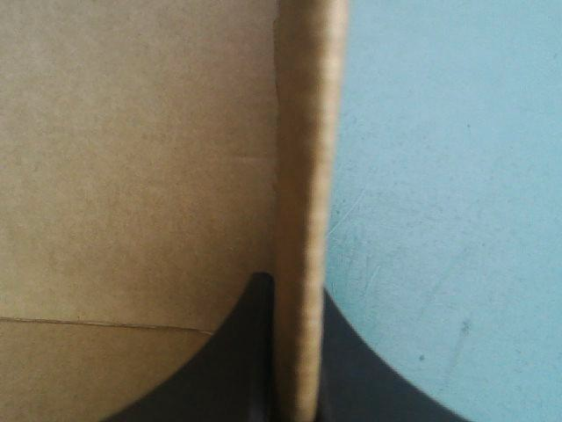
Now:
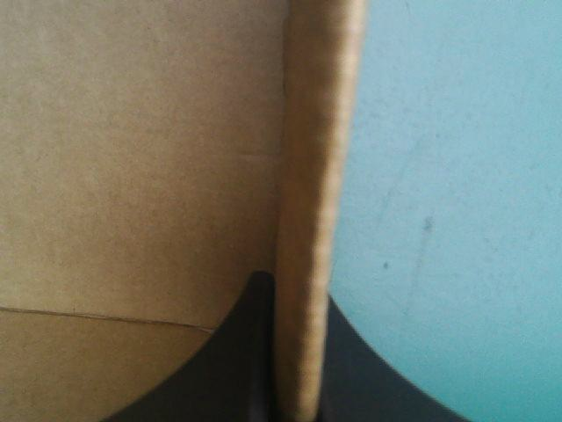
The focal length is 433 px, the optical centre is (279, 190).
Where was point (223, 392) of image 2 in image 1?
on the gripper
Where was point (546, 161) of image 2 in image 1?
out of view
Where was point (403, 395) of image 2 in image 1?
on the gripper
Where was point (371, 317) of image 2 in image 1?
hidden
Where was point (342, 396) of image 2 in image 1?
on the gripper
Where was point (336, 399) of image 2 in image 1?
on the gripper
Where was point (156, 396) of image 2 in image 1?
on the gripper
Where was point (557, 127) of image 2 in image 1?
out of view
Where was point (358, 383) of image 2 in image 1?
on the gripper
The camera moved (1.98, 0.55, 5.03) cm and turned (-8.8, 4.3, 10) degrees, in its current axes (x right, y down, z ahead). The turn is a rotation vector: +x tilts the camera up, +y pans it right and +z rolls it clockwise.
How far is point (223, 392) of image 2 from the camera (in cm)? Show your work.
Match in image 1: it moves with the camera, so can't triangulate
Depth by eye ≈ 6.6 cm
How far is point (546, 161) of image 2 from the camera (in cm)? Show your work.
Match in image 1: out of view, so can't triangulate
Depth by eye ≈ 23.9 cm
